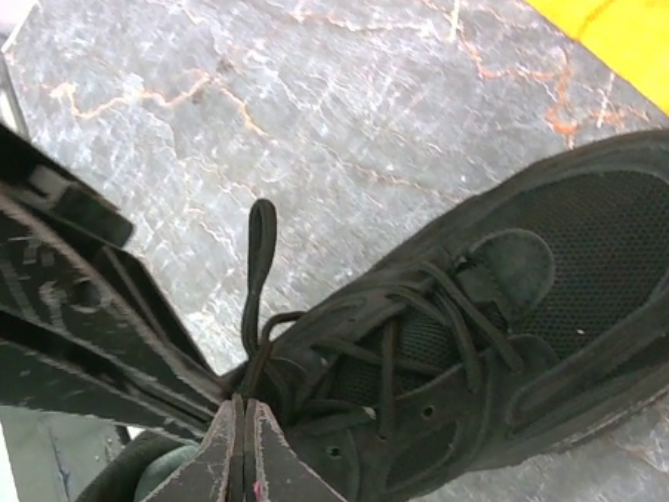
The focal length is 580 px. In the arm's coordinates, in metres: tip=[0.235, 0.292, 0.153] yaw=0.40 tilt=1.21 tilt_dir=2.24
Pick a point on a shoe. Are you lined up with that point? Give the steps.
Shoe: at (551, 304)
Going straight down, the gripper lands at: (315, 427)
Offset right in the image: about 0.066 m
Offset up in the image: about 0.036 m
Image right, in the arm's axes = (cos(yaw), sin(yaw)) = (cos(0.40), sin(0.40)) = (0.921, 0.389)
Image up, in the arm's axes = (-sin(yaw), cos(yaw)) = (-0.389, 0.921)
Move = offset right * image right + offset up * image up = 0.066 * (0.921, 0.389) + 0.036 * (-0.389, 0.921) = (0.047, 0.059) m
Goal = tip + move = (0.235, 0.292) + (0.047, 0.059) = (0.282, 0.351) m
Distance to move = sqrt(0.047^2 + 0.059^2) = 0.075 m
Lined up (within 0.02 m)? 0.075 >= 0.02, so no
